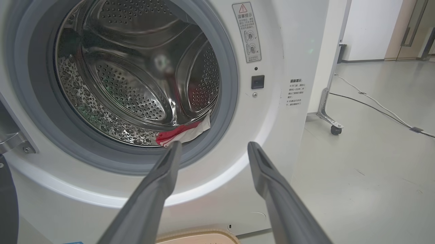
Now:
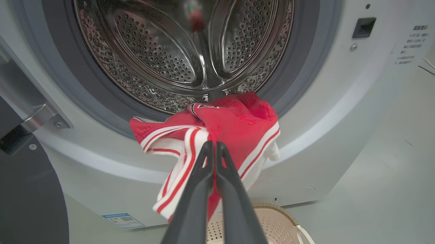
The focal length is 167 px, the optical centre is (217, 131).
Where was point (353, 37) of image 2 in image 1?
[252, 88]
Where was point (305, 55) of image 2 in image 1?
[220, 100]
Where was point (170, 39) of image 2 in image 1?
[143, 85]
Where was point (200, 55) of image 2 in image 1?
[169, 98]
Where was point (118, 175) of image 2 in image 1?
[73, 199]
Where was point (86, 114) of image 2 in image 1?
[51, 141]
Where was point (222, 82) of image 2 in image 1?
[190, 120]
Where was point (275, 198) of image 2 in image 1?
[229, 225]
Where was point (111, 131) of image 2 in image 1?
[70, 157]
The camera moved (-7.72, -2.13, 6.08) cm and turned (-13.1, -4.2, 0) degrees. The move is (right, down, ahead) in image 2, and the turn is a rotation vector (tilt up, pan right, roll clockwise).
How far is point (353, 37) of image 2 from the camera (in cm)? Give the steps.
Same point in image 1: (252, 88)
Lens distortion: too large to triangulate
Depth: about 17.7 cm
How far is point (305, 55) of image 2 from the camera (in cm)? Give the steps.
Same point in image 1: (220, 100)
Lens distortion: small
With the camera's turn undone = (220, 100) rotated by (13.1, 4.2, 0) degrees = (233, 58)
Disparity in x = 233 - 305 = -72 px
Pixels from centre = 233 - 217 = 16 px
Depth = (focal length * move right - pixels from centre * move ahead) / disparity = (167 * (-7.72) - 16 * 6.08) / (-72) = (-1289.24 - 97.28) / (-72) = -1386.52 / (-72) = 19.3 cm
